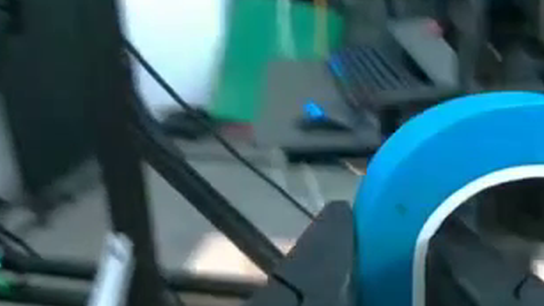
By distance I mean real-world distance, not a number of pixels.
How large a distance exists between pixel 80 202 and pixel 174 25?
3.872ft

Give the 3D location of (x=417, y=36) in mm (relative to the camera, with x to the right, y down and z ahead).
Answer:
(370, -297, 1410)

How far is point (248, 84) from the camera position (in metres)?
3.484

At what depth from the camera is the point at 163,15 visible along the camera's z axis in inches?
137.84

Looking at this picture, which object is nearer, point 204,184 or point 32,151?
point 204,184

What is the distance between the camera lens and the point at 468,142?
88mm

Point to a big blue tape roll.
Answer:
(536,257)

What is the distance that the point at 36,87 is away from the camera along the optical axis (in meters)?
2.895

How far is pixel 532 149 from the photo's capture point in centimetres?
8.9

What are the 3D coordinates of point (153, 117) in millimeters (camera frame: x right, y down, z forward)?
(-116, -36, 589)

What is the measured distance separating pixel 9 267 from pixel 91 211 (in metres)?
2.304

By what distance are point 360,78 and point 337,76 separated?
0.054 meters

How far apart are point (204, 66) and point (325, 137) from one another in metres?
2.732

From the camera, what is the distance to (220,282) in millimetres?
701

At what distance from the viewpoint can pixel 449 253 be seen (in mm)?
80

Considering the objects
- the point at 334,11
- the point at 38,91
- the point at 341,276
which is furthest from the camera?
the point at 334,11

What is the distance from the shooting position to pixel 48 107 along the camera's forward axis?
3002 mm

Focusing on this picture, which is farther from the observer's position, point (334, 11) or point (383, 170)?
point (334, 11)
